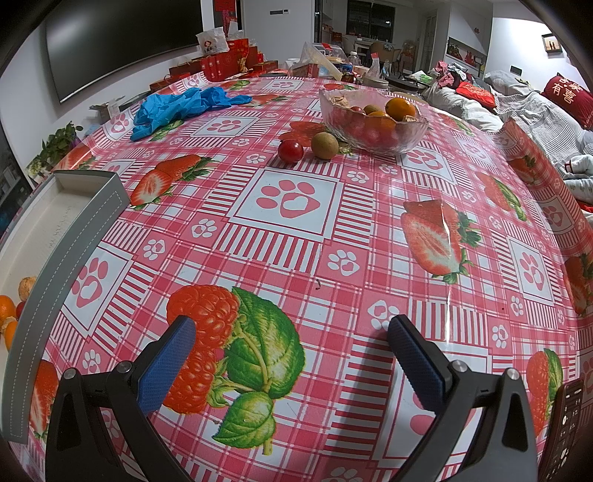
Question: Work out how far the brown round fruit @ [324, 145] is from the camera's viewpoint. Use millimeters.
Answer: 189

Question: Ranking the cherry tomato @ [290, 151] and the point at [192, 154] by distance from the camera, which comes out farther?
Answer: point at [192, 154]

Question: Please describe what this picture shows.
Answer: An open two-fingered gripper is positioned above a table covered with a red and white cloth patterned with strawberries and paw prints, on which there are a clear bowl of fruit, a crumpled blue item and a grey-sided tray, with a living area in the background.

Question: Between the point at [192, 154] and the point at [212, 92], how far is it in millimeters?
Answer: 186

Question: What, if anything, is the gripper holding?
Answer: The gripper is not holding anything.

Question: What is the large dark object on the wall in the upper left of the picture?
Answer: A television screen

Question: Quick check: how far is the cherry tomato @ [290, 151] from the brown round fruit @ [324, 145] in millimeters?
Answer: 32

